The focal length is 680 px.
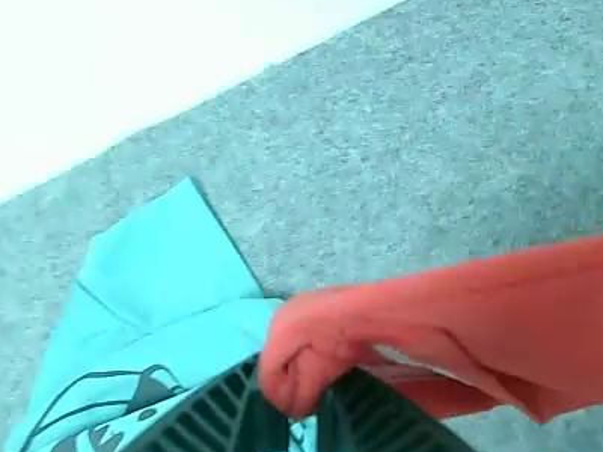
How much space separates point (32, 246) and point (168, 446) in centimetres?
32.2

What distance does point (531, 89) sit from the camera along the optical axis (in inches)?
14.17

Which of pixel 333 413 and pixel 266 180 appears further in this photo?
pixel 266 180

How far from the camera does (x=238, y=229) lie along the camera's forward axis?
1.200 feet

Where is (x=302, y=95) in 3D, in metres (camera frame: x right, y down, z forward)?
(0.000, -0.072, 0.382)

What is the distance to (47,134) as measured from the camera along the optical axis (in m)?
0.445

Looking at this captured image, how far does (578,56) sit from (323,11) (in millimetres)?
143

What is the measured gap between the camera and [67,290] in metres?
0.386

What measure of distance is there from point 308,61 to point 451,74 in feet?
0.260

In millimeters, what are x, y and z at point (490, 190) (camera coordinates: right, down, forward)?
(96, -18, 348)

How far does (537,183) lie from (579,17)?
0.316 ft

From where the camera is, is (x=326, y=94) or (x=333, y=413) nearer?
(x=333, y=413)

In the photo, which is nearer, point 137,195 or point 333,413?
point 333,413

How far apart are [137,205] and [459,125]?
0.180 metres

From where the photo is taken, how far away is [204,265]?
0.366 metres

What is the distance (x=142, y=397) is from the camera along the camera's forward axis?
1.140 feet

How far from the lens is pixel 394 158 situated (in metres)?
0.362

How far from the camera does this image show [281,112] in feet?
1.250

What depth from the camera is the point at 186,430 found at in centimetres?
10.7

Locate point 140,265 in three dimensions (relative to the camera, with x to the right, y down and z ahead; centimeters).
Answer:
(-8.7, 2.2, 37.4)

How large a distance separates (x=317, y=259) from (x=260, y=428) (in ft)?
0.775
